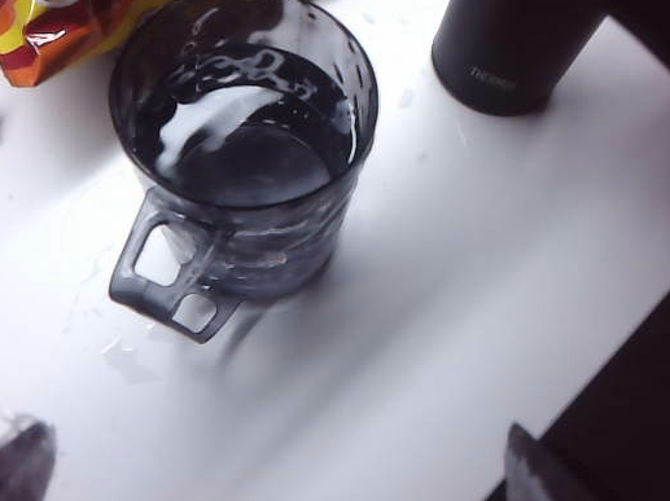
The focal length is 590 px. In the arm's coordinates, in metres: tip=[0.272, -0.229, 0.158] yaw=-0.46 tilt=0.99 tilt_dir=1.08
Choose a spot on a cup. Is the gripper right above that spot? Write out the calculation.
Cup: pixel (245, 102)
Where the gripper would land: (282, 486)
Gap right in the picture ≈ -0.020 m
Gap up in the picture ≈ 0.119 m
Picture right, in the arm's axes = (cos(yaw), sin(yaw)) = (cos(-0.46), sin(-0.46)) = (0.896, -0.444)
Picture up, in the arm's axes = (-sin(yaw), cos(yaw)) = (0.444, 0.896)
Move = gap right · picture right + gap up · picture up = -0.020 · (0.896, -0.444) + 0.119 · (0.444, 0.896) = (0.035, 0.116) m
New position = tip + move = (0.272, -0.229) + (0.035, 0.116) = (0.307, -0.113) m
Distance to move = √(0.035² + 0.116²) = 0.121 m
Lined up (within 0.02 m)? 0.121 ≥ 0.02, so no
